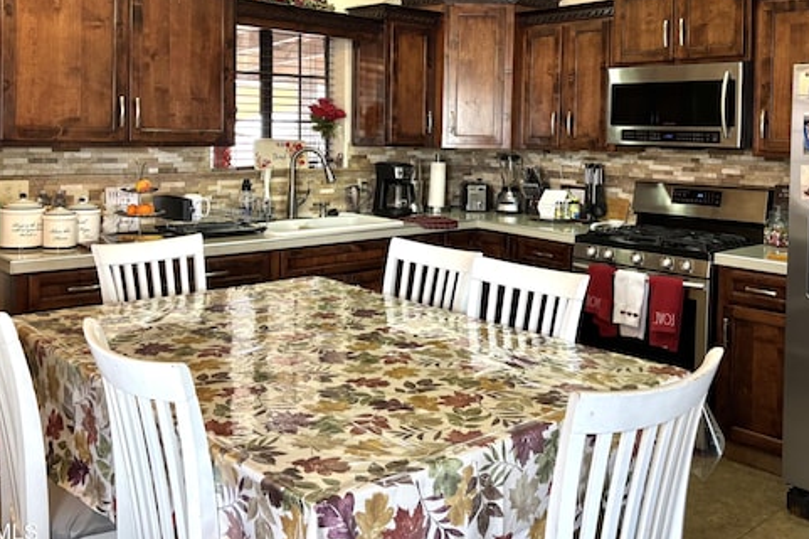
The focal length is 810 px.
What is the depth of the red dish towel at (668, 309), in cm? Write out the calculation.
Endpoints: (667, 275), (665, 350)
Real size ≈ 33.8 cm
Size in the image = sqrt((667 - 665)^2 + (350 - 275)^2) = 75 px
Distance = focal length * real size / size in the image = 810 * 33.8 / 75 = 365.0 cm
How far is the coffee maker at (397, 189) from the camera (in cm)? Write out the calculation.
Endpoints: (394, 161), (394, 217)
Real size ≈ 34.2 cm
Size in the image = 217 - 161 = 56 px
Distance = focal length * real size / size in the image = 810 * 34.2 / 56 = 494.7 cm
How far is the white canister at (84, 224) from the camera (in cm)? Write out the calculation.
Endpoints: (81, 197), (89, 245)
Real size ≈ 21.1 cm
Size in the image = sqrt((89 - 81)^2 + (245 - 197)^2) = 49 px
Distance = focal length * real size / size in the image = 810 * 21.1 / 49 = 348.8 cm
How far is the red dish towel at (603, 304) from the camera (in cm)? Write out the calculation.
Endpoints: (599, 263), (601, 337)
Real size ≈ 35.3 cm
Size in the image = sqrt((601 - 599)^2 + (337 - 263)^2) = 74 px
Distance = focal length * real size / size in the image = 810 * 35.3 / 74 = 386.4 cm
